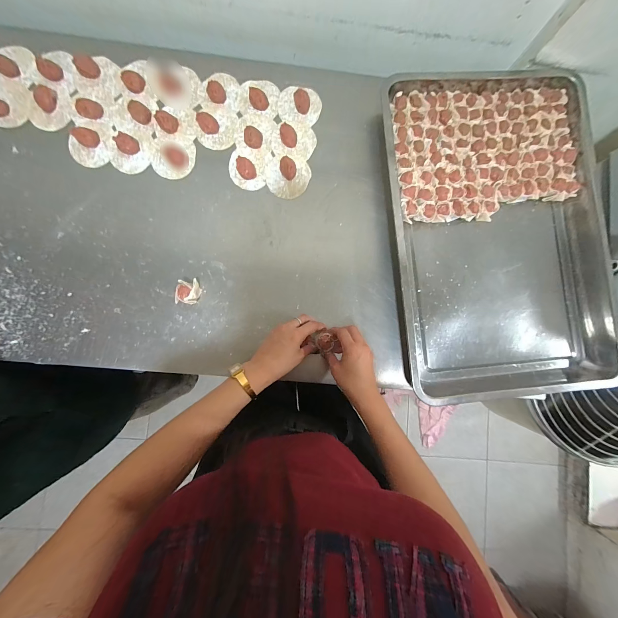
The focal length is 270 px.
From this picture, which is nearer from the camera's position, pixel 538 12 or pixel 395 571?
pixel 395 571

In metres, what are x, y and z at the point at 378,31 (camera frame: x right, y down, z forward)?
(0.128, -0.510, 0.499)

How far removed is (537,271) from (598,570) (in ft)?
4.787

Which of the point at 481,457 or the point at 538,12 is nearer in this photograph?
the point at 538,12

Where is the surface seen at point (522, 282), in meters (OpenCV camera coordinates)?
(0.415, -0.052, 0.528)

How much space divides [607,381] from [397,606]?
561mm

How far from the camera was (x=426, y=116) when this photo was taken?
502 mm

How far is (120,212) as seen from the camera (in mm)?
486

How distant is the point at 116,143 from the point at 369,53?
503 millimetres

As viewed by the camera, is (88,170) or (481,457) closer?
(88,170)

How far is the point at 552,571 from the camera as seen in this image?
1.188 metres

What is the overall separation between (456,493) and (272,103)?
1.644m

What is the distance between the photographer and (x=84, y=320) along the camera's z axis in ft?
1.560

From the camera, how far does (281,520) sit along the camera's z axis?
0.165 meters

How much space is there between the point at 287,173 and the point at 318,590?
0.536 metres

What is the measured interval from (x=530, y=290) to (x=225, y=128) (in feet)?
2.161

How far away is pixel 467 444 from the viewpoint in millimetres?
1274

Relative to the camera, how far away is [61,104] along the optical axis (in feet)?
1.589

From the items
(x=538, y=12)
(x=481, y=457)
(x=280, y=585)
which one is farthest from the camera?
(x=481, y=457)

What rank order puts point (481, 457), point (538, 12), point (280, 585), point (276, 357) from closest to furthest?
point (280, 585) < point (276, 357) < point (538, 12) < point (481, 457)

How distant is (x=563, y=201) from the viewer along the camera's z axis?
20.73 inches

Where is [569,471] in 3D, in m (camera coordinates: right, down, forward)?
(1.173, 0.731, 1.222)

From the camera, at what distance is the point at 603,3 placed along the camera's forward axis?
0.413m
